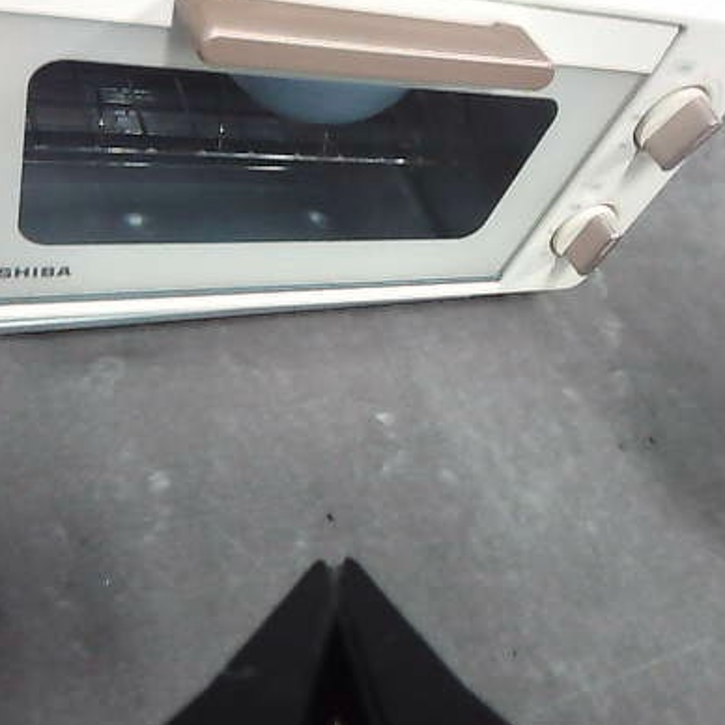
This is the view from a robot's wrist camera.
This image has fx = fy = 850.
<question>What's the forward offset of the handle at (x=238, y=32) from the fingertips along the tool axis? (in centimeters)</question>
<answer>17.9 cm</answer>
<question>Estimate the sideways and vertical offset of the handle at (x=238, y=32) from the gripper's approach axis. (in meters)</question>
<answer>0.032 m to the left, 0.079 m up</answer>
